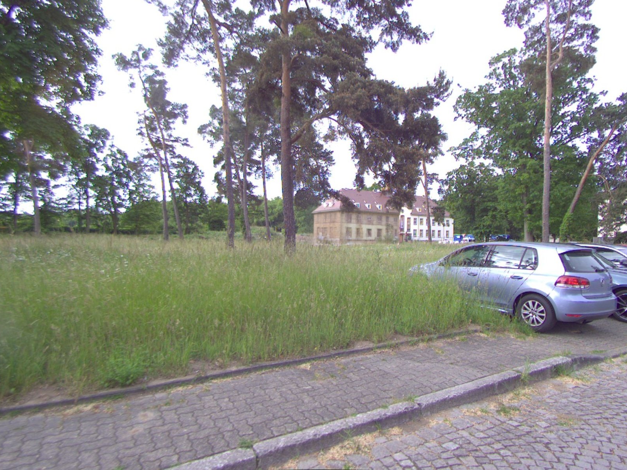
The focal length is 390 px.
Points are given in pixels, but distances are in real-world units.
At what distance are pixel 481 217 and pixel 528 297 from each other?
3010 inches

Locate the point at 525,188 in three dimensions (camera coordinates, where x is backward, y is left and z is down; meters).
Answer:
(-53.39, -29.81, -6.35)

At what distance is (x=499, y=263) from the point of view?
698 centimetres

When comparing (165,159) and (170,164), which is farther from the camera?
(170,164)

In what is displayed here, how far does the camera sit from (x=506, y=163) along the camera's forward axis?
4967cm

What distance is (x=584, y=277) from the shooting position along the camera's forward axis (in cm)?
613

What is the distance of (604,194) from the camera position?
4575 cm

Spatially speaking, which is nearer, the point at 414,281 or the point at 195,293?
the point at 195,293

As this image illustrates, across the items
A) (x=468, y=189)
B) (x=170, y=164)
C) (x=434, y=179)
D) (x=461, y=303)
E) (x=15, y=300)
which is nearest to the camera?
(x=15, y=300)

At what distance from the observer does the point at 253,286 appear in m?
4.89

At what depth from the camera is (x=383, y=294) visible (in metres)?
5.94

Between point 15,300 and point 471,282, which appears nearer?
point 15,300

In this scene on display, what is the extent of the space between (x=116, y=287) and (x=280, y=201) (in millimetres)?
10154

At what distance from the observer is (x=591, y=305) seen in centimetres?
606

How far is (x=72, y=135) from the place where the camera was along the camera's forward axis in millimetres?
16807

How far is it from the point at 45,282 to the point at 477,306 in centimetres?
582

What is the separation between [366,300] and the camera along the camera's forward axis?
574 cm

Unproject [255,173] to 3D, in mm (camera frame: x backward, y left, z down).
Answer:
(-53497, 7941, -8127)

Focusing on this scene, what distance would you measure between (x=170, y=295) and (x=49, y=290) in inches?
46.9

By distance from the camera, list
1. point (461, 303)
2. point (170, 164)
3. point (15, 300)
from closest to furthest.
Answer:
point (15, 300) < point (461, 303) < point (170, 164)

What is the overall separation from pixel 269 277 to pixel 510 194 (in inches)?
2141

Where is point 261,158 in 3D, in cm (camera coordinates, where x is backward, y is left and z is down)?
(-4970, 669, -937)

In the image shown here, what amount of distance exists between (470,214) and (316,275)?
264ft
